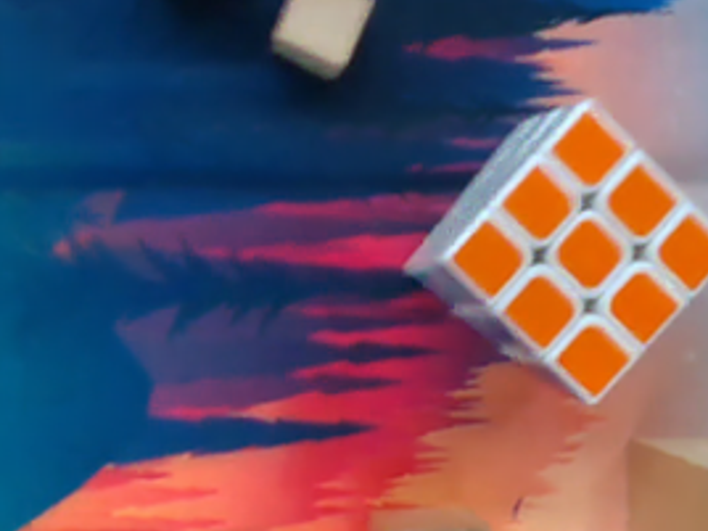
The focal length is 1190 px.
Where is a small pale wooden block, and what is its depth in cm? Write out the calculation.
Position in the image: (328, 6)
Edges: (286, 5), (356, 41)
Span in pixels = √((356 - 286)² + (41 - 5)²) = 79 px
Actual span ≈ 2.1 cm
Distance = focal length × actual span / span in pixels = 1190 × 2.1 / 79 = 31.6 cm
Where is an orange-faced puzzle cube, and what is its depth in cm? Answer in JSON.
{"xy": [569, 254], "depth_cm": 29.6}
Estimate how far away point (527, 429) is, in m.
0.356
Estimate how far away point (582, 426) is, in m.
0.359
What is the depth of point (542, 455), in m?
0.358
